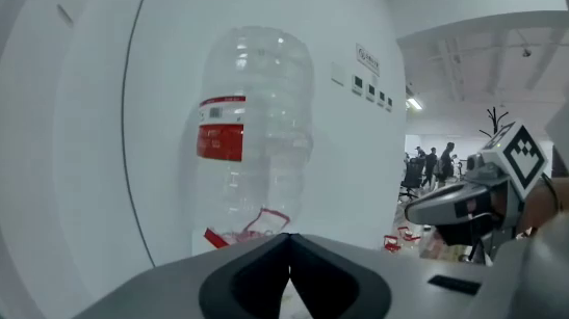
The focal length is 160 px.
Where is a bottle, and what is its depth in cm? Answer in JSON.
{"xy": [254, 147], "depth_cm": 24.2}
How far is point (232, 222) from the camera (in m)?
0.288
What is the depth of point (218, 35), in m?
0.385
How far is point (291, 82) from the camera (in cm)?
25.6
